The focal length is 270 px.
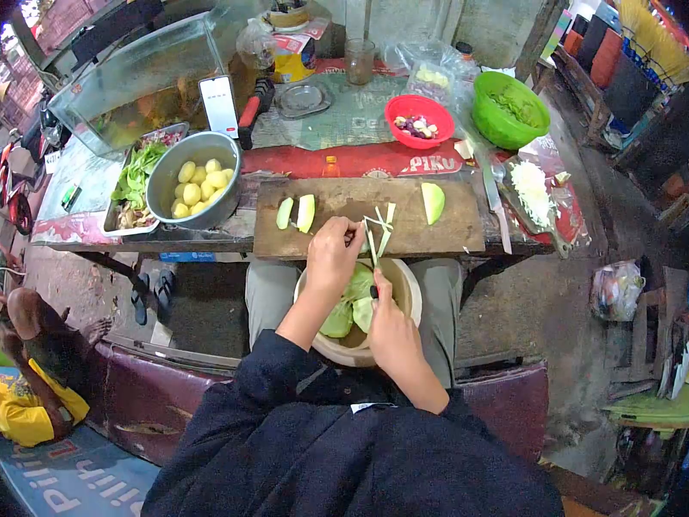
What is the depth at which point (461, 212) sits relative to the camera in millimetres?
465

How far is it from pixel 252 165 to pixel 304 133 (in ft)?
0.446

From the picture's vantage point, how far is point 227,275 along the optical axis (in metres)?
1.130

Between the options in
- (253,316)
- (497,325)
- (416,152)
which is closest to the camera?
(253,316)

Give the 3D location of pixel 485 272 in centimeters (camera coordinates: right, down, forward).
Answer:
(57.8, 5.9, 98.0)

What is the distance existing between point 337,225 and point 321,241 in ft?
0.120

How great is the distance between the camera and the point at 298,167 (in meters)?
0.524

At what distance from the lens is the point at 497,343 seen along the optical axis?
3.390 feet

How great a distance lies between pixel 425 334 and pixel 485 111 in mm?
504

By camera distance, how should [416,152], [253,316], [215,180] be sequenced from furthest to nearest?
1. [416,152]
2. [253,316]
3. [215,180]

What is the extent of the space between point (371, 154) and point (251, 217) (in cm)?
28.4

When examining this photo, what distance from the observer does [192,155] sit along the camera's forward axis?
0.450m

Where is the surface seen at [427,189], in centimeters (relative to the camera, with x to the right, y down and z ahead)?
(15.4, -12.6, 46.2)

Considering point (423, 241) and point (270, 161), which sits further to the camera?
point (270, 161)

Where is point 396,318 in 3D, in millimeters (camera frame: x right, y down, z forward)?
(73, 85, 365)

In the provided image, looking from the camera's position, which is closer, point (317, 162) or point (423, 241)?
point (423, 241)

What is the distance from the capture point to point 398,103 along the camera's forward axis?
1.821 ft

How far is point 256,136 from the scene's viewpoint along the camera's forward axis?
0.540m

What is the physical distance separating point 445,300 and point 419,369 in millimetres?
163

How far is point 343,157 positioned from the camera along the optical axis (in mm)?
535

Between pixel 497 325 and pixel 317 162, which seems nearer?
pixel 317 162

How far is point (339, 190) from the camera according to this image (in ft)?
1.538

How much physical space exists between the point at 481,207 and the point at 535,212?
14.0 cm
